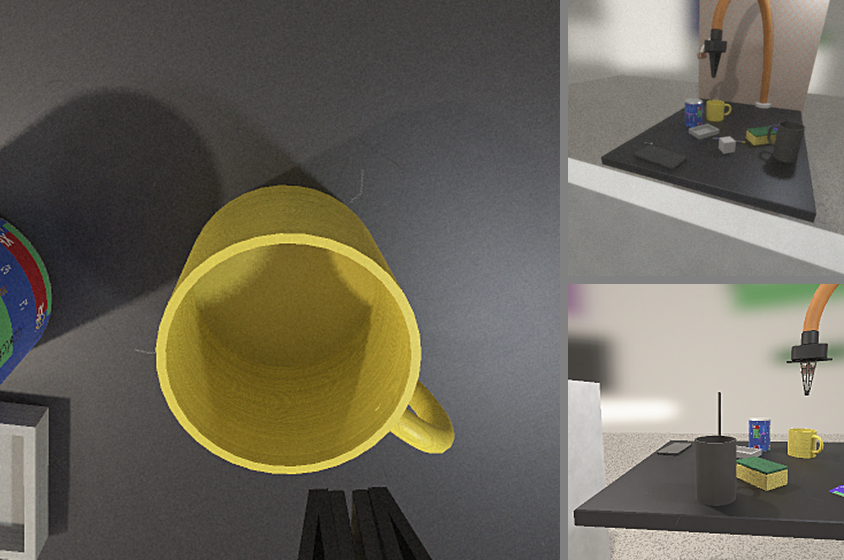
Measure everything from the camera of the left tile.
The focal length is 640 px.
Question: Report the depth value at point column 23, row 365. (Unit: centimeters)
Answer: 28.6 centimeters

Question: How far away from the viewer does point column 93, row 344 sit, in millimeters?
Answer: 283 millimeters

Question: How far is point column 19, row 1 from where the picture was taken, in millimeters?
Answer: 238 millimeters

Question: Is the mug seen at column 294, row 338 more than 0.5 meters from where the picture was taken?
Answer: No

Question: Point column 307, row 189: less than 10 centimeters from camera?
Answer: No

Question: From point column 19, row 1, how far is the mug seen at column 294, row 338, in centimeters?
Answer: 17.0 centimeters

